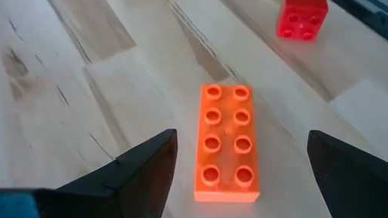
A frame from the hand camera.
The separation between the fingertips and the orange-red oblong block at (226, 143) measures 2.0 centimeters.
